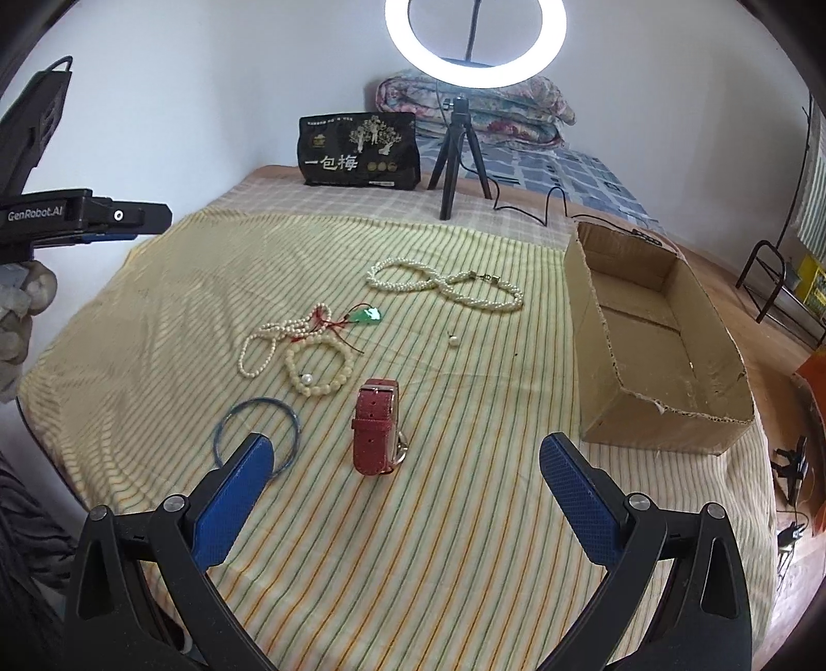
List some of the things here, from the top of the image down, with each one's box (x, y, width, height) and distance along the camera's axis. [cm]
1. black tripod: [427, 95, 65, 125]; 40.2 cm
2. black snack bag: [297, 113, 124, 77]; 50.1 cm
3. cardboard box: [565, 222, 189, 233]; 24.0 cm
4. white pearl necklace: [366, 258, 158, 53]; 31.7 cm
5. white pearl necklace: [237, 303, 117, 94]; 27.8 cm
6. red leather watch: [351, 379, 56, 96]; 16.0 cm

